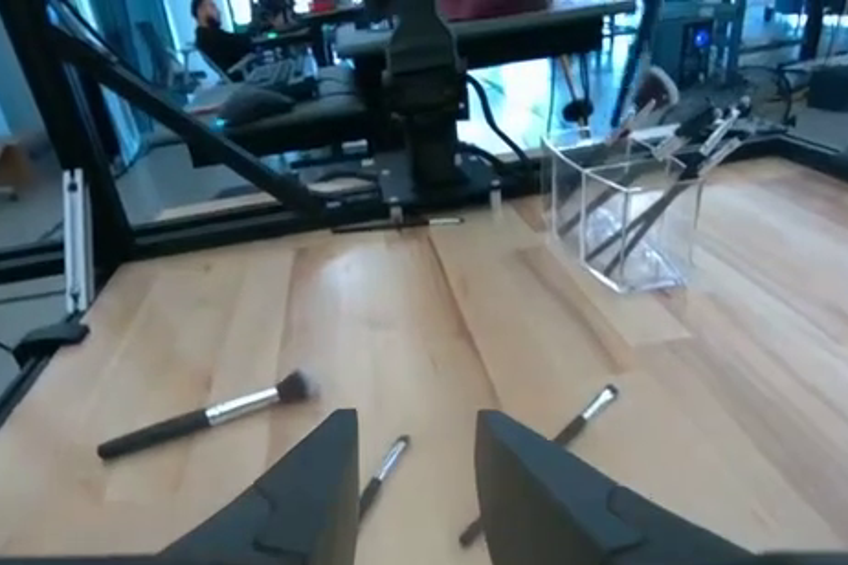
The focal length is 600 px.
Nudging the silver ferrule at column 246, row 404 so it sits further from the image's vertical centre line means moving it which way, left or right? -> left
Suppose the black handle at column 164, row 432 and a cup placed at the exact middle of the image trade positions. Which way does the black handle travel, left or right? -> right
